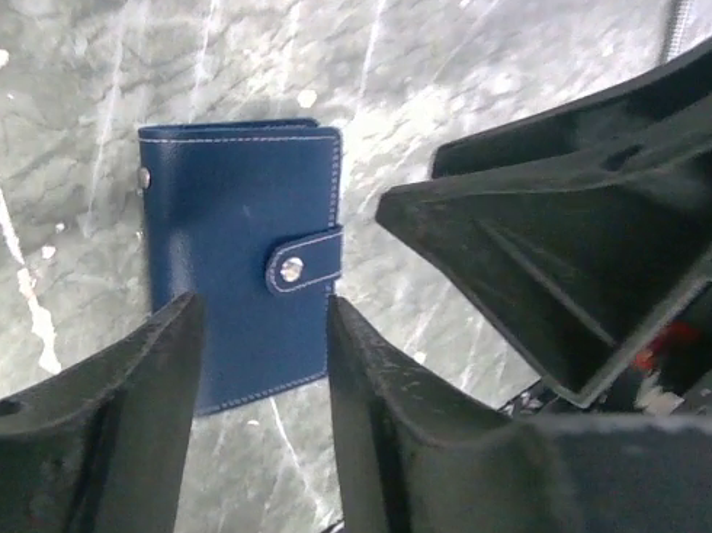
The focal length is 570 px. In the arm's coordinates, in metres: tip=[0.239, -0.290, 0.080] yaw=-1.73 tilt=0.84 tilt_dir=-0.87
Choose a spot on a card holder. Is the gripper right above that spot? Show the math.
Card holder: at (240, 195)
Where the gripper would land: (193, 257)
Gap right in the image ≈ 0.018 m
Gap up in the image ≈ 0.019 m
Image right, in the arm's axes = (cos(yaw), sin(yaw)) = (cos(-1.73), sin(-1.73)) = (-0.159, -0.987)
Image up, in the arm's axes = (-sin(yaw), cos(yaw)) = (0.987, -0.159)
Move = gap right · image right + gap up · image up = 0.018 · (-0.159, -0.987) + 0.019 · (0.987, -0.159) = (0.016, -0.021) m
Goal = tip + move = (0.239, -0.290) + (0.016, -0.021) = (0.255, -0.311) m
Length of the move = √(0.016² + (-0.021)²) = 0.026 m
Lined up (within 0.02 m)? 0.026 ≥ 0.02, so no
